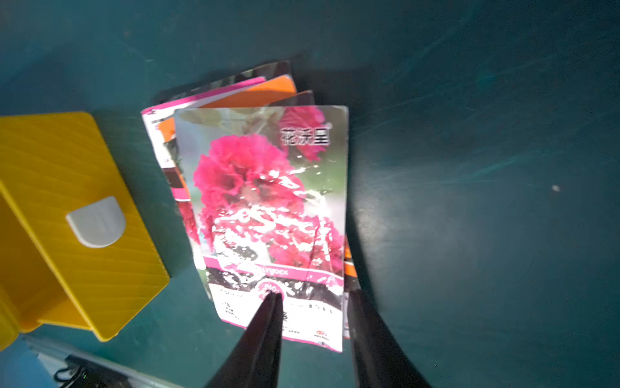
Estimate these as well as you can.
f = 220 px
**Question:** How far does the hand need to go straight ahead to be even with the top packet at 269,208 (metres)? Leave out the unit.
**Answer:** 0.06

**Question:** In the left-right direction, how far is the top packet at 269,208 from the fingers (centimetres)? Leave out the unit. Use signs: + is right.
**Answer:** -3

